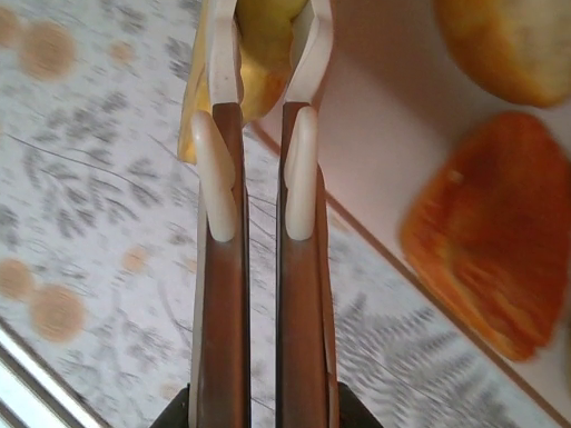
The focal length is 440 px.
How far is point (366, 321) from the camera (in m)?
0.284
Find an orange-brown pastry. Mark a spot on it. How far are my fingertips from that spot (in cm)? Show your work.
Where the fingertips would meet: pixel (261, 405), depth: about 9.6 cm
Orange-brown pastry: pixel (486, 231), depth: about 23.5 cm
Ahead = object depth - fingertip depth = 23.5 - 9.6 = 13.9 cm
Right of the fingertips: about 12.6 cm
Down from the fingertips: about -4.8 cm
Straight-line distance = sqrt(ahead^2 + right^2 + down^2) = sqrt(13.9^2 + 12.6^2 + (-4.8)^2) = 19.4 cm
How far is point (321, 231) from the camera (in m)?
0.082
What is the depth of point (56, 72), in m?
0.293
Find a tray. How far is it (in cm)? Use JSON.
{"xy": [400, 106], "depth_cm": 27.5}
